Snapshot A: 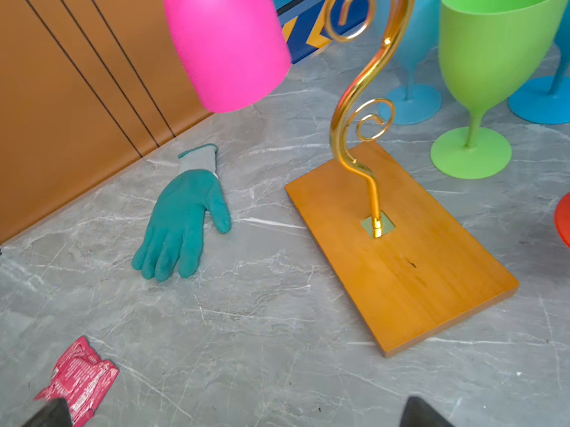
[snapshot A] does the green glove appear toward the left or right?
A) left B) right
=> A
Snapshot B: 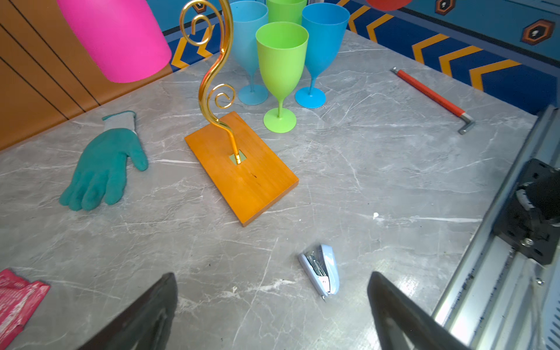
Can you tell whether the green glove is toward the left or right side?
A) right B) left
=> B
